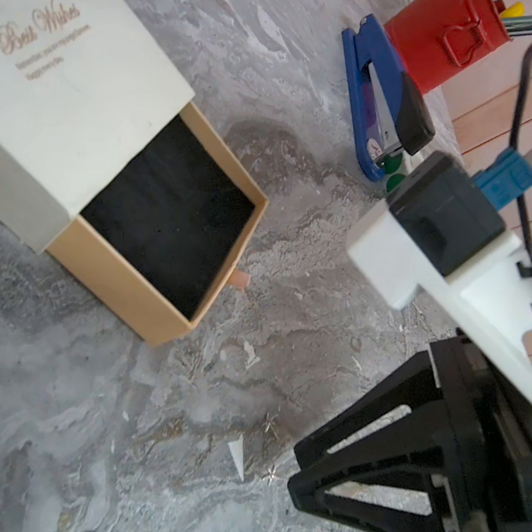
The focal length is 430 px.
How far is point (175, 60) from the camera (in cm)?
24.7
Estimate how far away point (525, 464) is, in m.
0.135
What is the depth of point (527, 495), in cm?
13.2
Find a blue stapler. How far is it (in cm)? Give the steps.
Position in the image: (392, 123)
Edge pixels: (351, 106), (414, 83)
Size in pixels = √((414 − 351)² + (106 − 83)²) = 67 px
Physical size ≈ 5.8 cm
Depth = focal length × physical size ÷ size in pixels = 430 × 5.8 ÷ 67 = 37.2 cm
